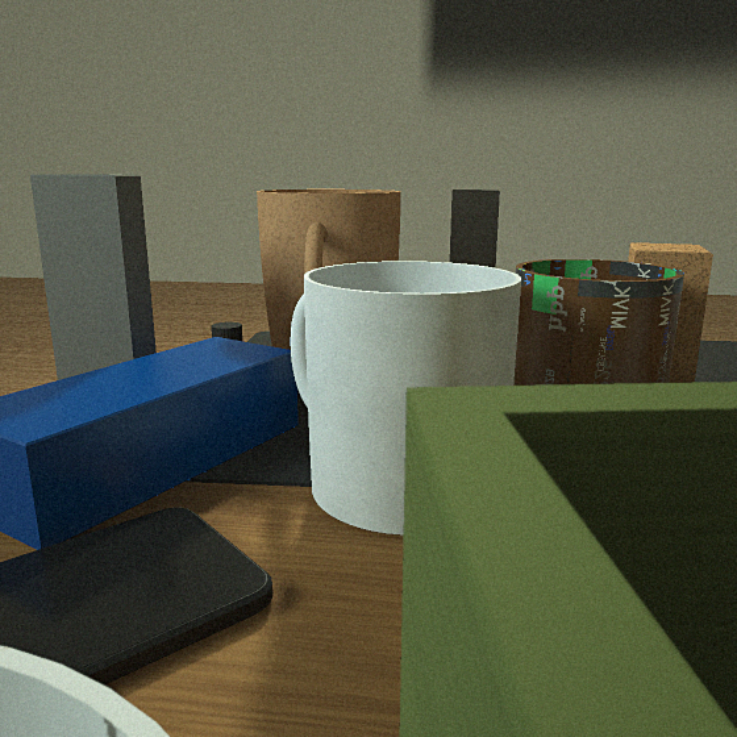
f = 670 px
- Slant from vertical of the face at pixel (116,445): 0°
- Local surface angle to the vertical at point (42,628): 90°
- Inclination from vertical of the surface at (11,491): 0°
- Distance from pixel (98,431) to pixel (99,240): 5.3 inches
